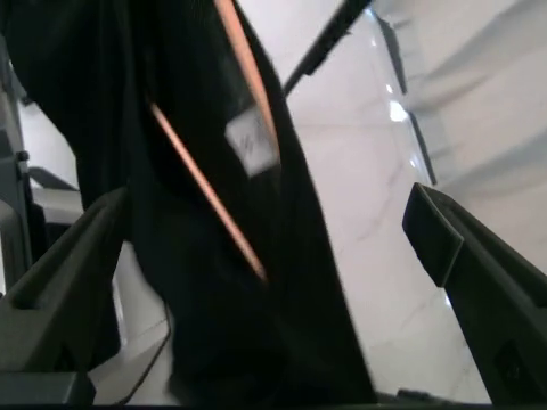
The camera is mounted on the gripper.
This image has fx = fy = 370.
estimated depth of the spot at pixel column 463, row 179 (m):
1.4
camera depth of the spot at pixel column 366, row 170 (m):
1.5
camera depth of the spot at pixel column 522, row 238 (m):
1.3
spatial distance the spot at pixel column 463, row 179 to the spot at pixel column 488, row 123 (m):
0.2
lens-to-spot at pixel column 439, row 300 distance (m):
1.4
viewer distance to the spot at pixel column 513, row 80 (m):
1.3
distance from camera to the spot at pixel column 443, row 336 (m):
1.4
